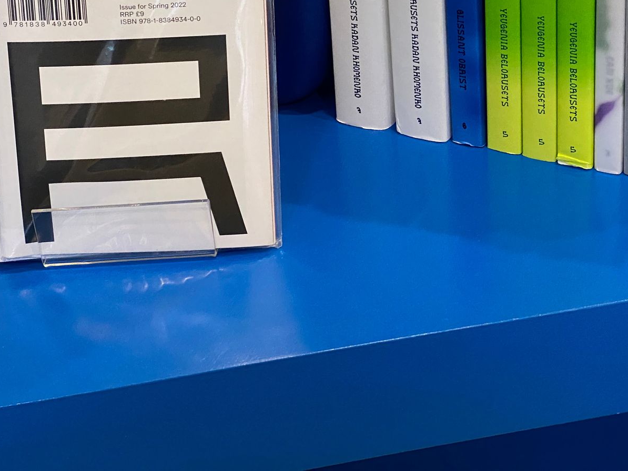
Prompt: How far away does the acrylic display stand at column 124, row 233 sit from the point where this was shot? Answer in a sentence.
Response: Measured from the camera, the acrylic display stand at column 124, row 233 is 71.5 centimetres away.

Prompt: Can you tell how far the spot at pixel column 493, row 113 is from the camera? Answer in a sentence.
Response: The depth of the spot at pixel column 493, row 113 is 77.3 centimetres.

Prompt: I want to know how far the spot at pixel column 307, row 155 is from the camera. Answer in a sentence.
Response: The depth of the spot at pixel column 307, row 155 is 78.4 centimetres.

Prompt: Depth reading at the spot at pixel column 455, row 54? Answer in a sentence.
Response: Seen from the camera, the spot at pixel column 455, row 54 lies at a depth of 76.3 centimetres.

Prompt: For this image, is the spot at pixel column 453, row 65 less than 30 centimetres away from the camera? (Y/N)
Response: N

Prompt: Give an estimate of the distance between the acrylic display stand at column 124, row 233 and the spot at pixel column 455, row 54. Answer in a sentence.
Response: The estimated distance from the spot at pixel column 455, row 54 to the acrylic display stand at column 124, row 233 is 16.1 centimetres.

